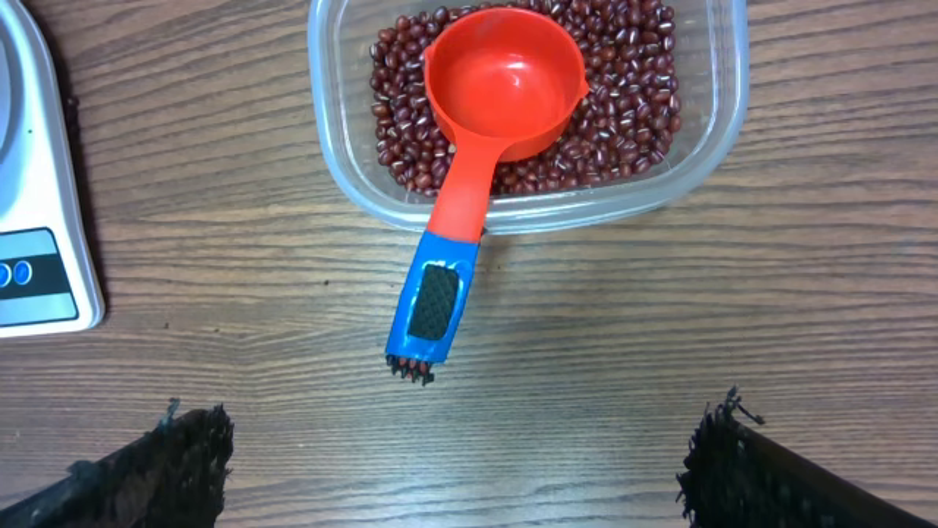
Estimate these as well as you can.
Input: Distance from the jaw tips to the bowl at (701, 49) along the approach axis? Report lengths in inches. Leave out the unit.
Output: 4.9
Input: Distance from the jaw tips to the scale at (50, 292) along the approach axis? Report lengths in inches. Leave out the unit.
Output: 6.7
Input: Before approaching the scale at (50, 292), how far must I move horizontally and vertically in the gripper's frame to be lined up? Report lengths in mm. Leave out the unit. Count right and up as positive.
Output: [-243, -59]
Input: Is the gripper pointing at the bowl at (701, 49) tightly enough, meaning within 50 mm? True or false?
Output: false
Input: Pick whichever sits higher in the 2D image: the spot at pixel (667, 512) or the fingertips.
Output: the fingertips
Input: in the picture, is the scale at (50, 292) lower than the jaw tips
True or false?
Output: false
